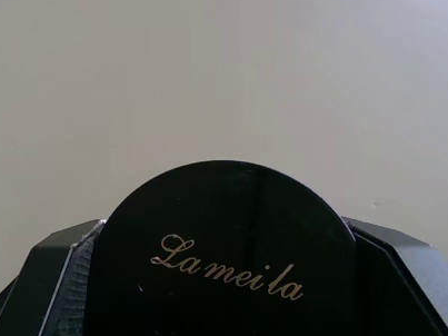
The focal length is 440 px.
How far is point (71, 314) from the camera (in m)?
0.071
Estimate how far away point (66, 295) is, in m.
0.069
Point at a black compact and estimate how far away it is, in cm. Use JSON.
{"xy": [222, 309], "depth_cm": 7.6}
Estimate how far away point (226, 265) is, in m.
0.080
